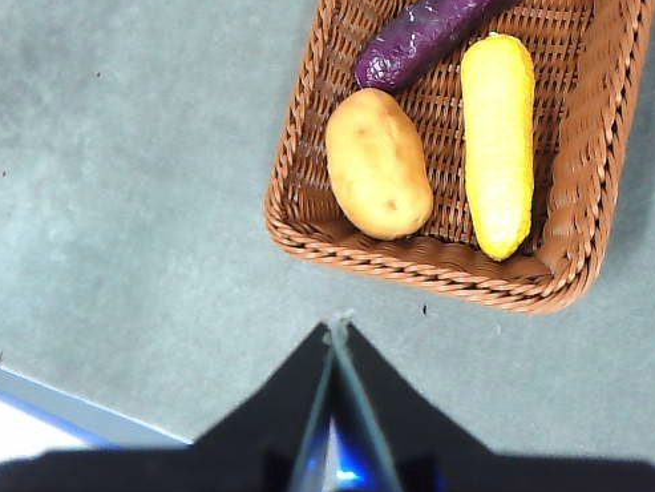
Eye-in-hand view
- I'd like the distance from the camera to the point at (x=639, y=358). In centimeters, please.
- Looks like 33.7 centimeters.
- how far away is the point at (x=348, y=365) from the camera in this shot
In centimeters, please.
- Approximately 10.6 centimeters.
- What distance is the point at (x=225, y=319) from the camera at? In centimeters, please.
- Roughly 42.8 centimeters from the viewpoint.
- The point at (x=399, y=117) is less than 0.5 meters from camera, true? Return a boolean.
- True
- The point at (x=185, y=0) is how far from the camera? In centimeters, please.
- 48.7 centimeters, roughly.
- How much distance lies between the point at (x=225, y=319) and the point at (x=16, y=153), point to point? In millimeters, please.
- 253 millimeters or so.
